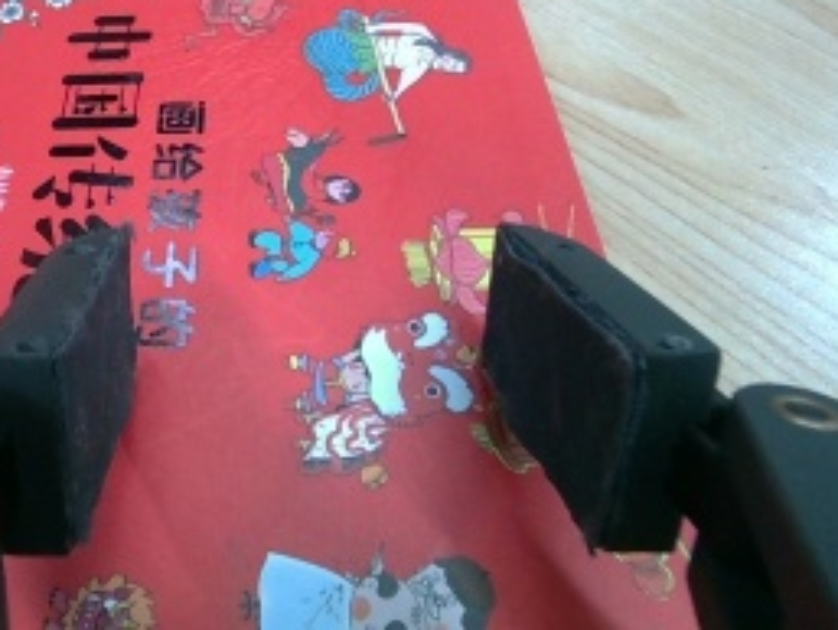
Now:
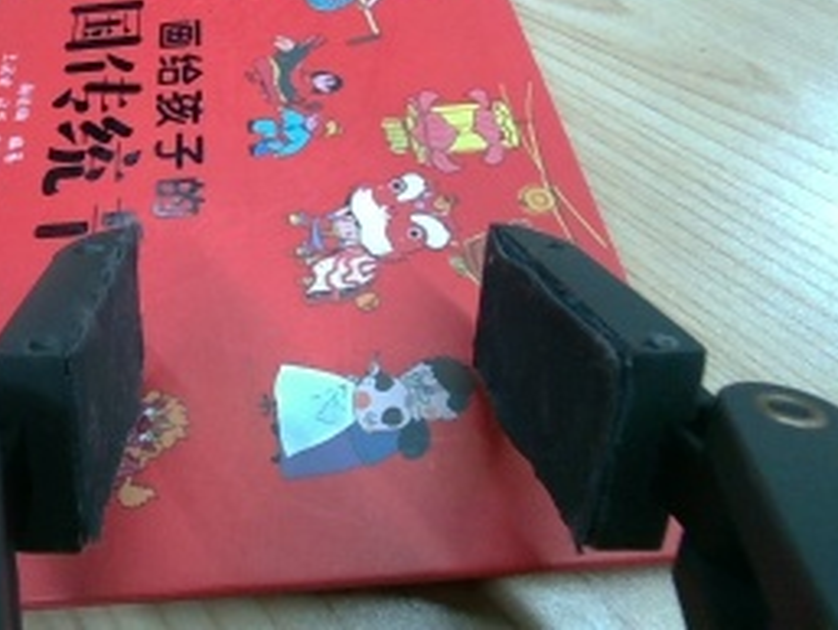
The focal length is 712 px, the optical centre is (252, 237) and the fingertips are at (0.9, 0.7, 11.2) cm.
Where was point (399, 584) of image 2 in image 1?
out of view
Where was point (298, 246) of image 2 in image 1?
[297, 397]
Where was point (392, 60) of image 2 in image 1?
[418, 167]
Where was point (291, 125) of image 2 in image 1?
[299, 241]
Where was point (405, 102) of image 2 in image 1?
[430, 222]
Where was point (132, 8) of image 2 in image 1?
[130, 82]
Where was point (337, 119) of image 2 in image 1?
[351, 237]
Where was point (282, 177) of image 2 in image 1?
[284, 307]
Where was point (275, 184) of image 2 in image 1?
[276, 315]
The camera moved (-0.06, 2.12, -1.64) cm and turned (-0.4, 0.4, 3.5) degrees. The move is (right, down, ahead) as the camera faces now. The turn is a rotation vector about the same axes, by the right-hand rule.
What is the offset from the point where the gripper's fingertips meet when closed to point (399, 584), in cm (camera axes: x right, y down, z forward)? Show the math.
In image 1: out of view, so can't triangulate
Depth by eye ≈ 10.0 cm
Right of the camera = (x − centre x) × depth / focal length = (399 − 252) × 10.0 / 712 = 2.1 cm
Down from the camera = (y − centre y) × depth / focal length = (584 − 237) × 10.0 / 712 = 4.9 cm
From the fingertips = (right, down, depth) − fingertips = (2.1, 4.9, 10.0) − (0.9, 0.7, 11.2) = (1.2, 4.2, -1.2) cm
Is that point where the fingertips would close? no
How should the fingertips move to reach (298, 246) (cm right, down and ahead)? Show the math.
In image 1: (297, 397)
Lens distortion: small
Corrected for the turn = (297, 397) rotated by (0.4, -0.4, -3.5) degrees = (301, 389)
Parallax in y = 389 − 246 = 143 px
Pixels from centre = 389 − 237 = 152 px
Depth = (focal length × move down − pixels from centre × move ahead) / parallax = (712 × 2.12 − 152 × (-1.64)) / 143 = (1509.44 − (-249.28)) / 143 = 1758.72 / 143 = 12.3 cm
Right of the camera = (x − centre x) × depth / focal length = (298 − 252) × 12.3 / 712 = 0.8 cm
Down from the camera = (y − centre y) × depth / focal length = (246 − 237) × 12.3 / 712 = 0.2 cm
From the fingertips = (right, down, depth) − fingertips = (0.8, 0.2, 12.3) − (0.9, 0.7, 11.2) = (-0.1, -0.5, 1.1) cm
Is that point where the fingertips would close? maybe
